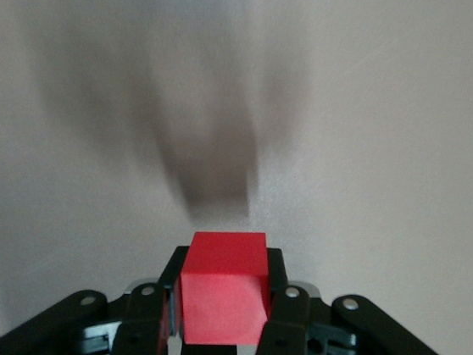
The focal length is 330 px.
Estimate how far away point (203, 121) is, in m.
0.185
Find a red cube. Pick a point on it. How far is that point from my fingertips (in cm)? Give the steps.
Where the fingertips would meet: pixel (226, 279), depth ≈ 16.4 cm
Red cube: pixel (224, 276), depth ≈ 12.5 cm
Ahead = object depth - fingertip depth = 12.5 - 16.4 = -3.9 cm
Right of the fingertips ≈ 0.2 cm
Down from the fingertips ≈ -1.6 cm
Total distance = √(ahead² + right² + down²) = √((-3.9)² + 0.2² + (-1.6)²) = 4.2 cm
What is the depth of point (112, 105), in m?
0.180
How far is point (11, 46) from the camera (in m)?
0.164
